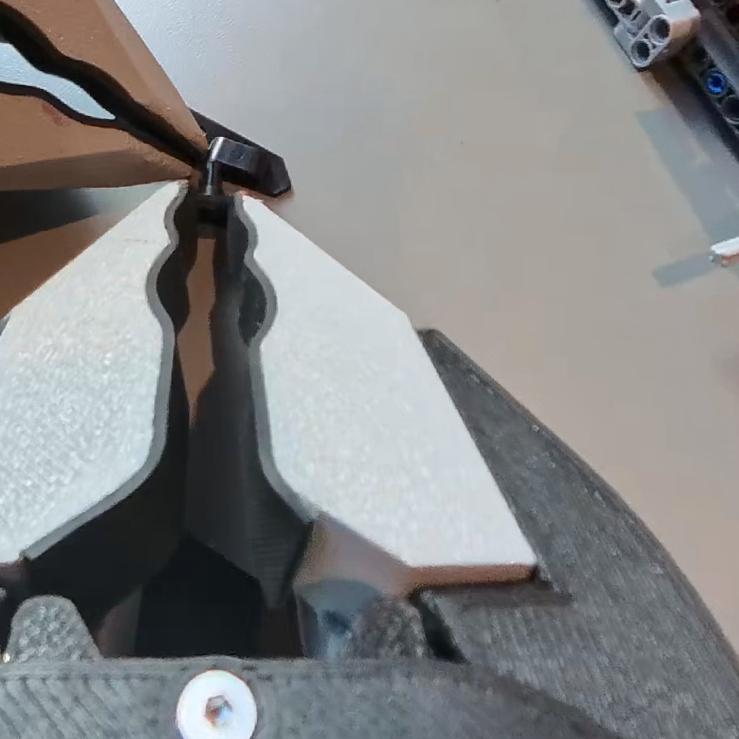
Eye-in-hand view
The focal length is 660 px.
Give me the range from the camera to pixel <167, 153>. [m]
0.137 metres from the camera.
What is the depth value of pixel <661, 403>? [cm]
Around 16.3 centimetres.
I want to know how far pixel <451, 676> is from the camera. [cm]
6.0 centimetres, roughly.
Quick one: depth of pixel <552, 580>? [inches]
The camera is 2.9 inches from pixel <552, 580>.
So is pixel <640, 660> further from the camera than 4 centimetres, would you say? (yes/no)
Yes.
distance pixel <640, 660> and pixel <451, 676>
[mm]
Somewhere around 19 millimetres.
